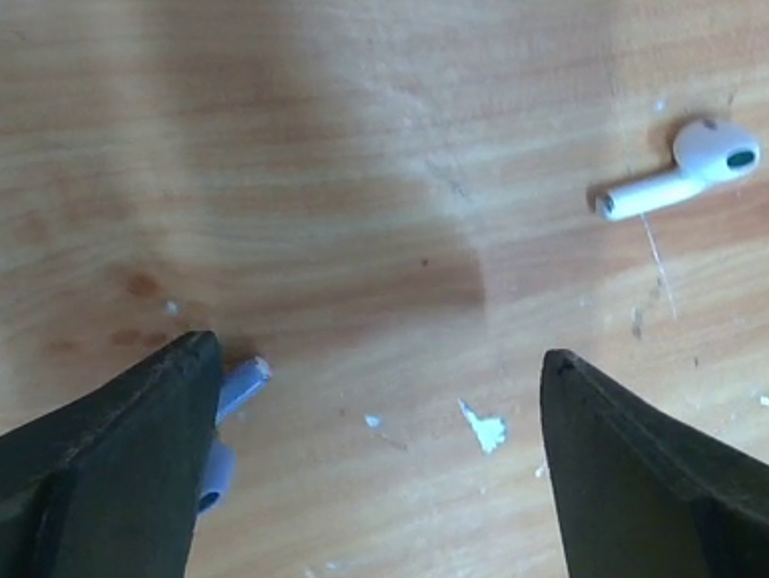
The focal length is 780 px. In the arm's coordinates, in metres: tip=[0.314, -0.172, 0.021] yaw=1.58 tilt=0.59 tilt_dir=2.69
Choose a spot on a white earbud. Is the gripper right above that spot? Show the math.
White earbud: at (716, 152)
Going straight down, the gripper lands at: (358, 332)
Gap right in the picture: about 0.068 m
Gap up in the picture: about 0.037 m
Picture right, in the arm's axes = (cos(yaw), sin(yaw)) = (cos(1.58), sin(1.58)) = (-0.009, 1.000)
Picture up, in the arm's axes = (-sin(yaw), cos(yaw)) = (-1.000, -0.009)
Move = gap right * picture right + gap up * picture up = 0.068 * (-0.009, 1.000) + 0.037 * (-1.000, -0.009) = (-0.038, 0.068) m
Target = tip + move = (0.314, -0.172) + (-0.038, 0.068) = (0.276, -0.104) m
Distance to move = sqrt((-0.038)^2 + 0.068^2) = 0.078 m
Lined up (within 0.02 m)? 0.078 >= 0.02, so no
